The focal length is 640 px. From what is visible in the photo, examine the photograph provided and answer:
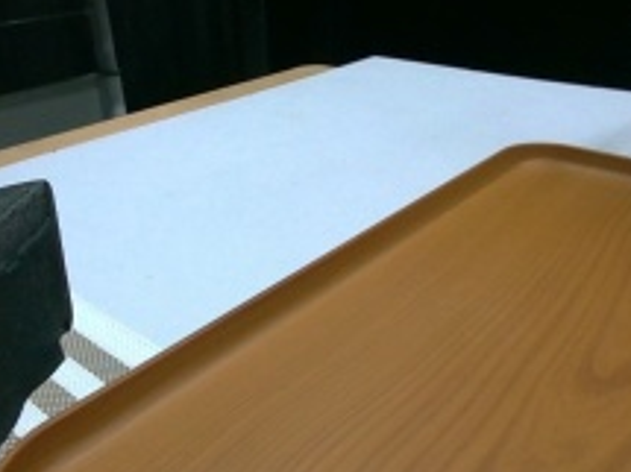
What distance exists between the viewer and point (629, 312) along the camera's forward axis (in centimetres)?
26.3

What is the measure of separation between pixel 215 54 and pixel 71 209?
1.611 metres

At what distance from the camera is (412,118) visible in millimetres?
529

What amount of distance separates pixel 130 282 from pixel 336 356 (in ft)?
0.376

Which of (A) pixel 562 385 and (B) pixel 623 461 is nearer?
(B) pixel 623 461

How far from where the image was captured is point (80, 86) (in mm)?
1630

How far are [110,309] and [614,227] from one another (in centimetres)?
25.6

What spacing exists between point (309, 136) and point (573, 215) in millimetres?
218

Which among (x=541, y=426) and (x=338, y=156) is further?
(x=338, y=156)

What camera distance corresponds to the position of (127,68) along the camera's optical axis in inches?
68.63

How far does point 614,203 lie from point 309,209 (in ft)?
0.573

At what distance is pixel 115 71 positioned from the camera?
5.470 ft

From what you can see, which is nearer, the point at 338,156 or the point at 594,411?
the point at 594,411

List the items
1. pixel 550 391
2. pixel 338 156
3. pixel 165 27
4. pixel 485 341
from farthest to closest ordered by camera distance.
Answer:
pixel 165 27 > pixel 338 156 > pixel 485 341 > pixel 550 391

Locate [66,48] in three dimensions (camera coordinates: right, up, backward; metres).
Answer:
(-0.626, 0.473, -1.611)

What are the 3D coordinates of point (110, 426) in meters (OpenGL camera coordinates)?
(-0.067, -0.063, -0.212)

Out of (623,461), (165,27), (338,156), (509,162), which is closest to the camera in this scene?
(623,461)

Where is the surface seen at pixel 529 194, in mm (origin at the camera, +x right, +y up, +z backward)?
(127, 24, -372)

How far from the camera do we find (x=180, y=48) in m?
1.818

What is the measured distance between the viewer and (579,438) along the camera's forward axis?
0.203 meters

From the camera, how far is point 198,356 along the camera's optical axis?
0.240 meters

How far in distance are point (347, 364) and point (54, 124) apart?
155.0 cm

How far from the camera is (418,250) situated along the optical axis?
317 mm
